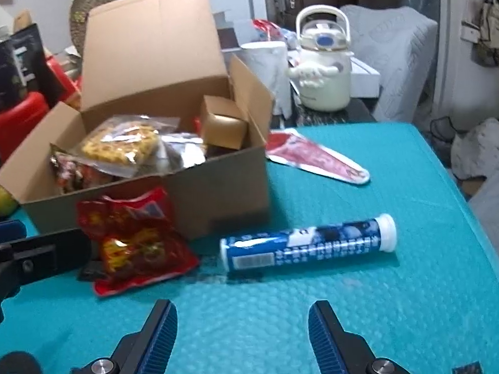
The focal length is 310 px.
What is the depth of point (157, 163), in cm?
33.9
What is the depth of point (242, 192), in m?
0.265
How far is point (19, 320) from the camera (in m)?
0.233
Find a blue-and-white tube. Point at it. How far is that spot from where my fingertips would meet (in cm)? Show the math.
Where the fingertips would meet: at (245, 308), depth ≈ 12.9 cm
Blue-and-white tube: at (307, 243), depth ≈ 23.7 cm
Ahead = object depth − fingertip depth = 23.7 − 12.9 = 10.8 cm
Right of the fingertips ≈ 4.9 cm
Down from the fingertips ≈ -2.1 cm
Total distance = √(ahead² + right² + down²) = √(10.8² + 4.9² + (-2.1)²) = 12.0 cm
